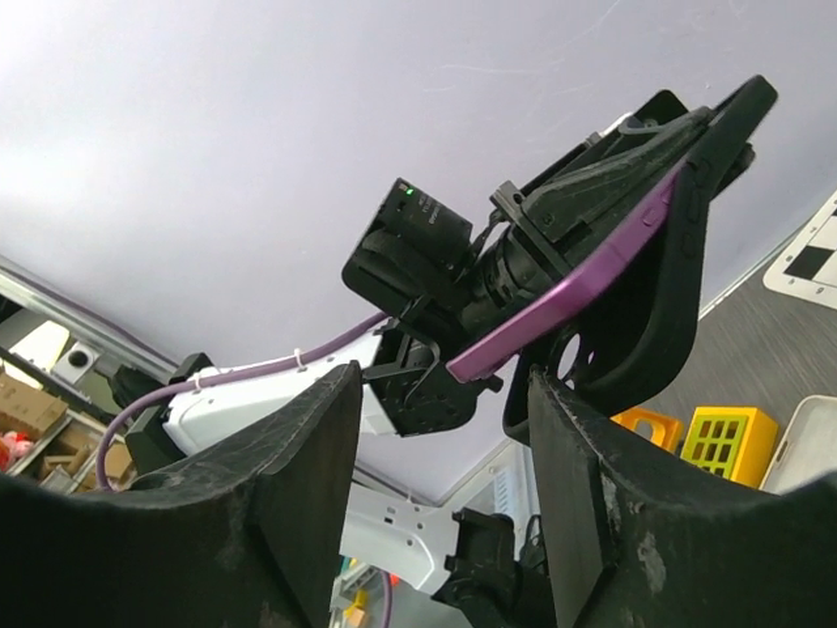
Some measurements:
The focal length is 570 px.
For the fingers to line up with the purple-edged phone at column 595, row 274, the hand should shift 4 cm to the right.
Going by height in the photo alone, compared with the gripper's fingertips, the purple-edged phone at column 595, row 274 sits higher.
